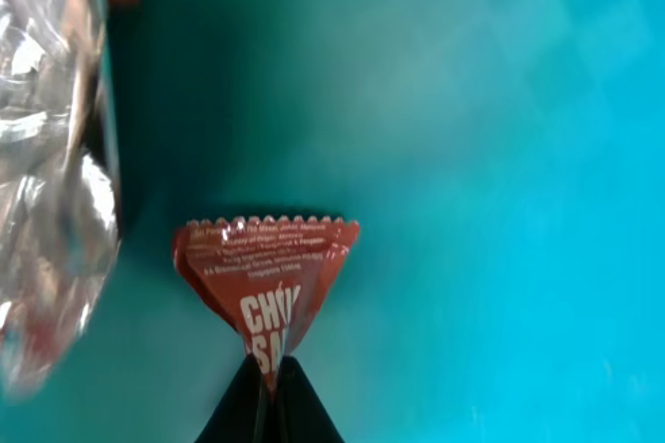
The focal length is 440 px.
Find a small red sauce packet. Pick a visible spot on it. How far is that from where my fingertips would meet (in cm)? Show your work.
Where the fingertips would meet: at (268, 374), depth: about 9.5 cm
Small red sauce packet: at (260, 265), depth: about 9.3 cm
Forward = object depth - fingertip depth = 9.3 - 9.5 = -0.2 cm
Right of the fingertips: about -0.2 cm
Down from the fingertips: about -2.4 cm
Distance = sqrt(forward^2 + right^2 + down^2) = sqrt((-0.2)^2 + (-0.2)^2 + (-2.4)^2) = 2.4 cm
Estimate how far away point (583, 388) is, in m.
0.119
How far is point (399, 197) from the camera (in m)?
0.100
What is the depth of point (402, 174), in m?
0.098
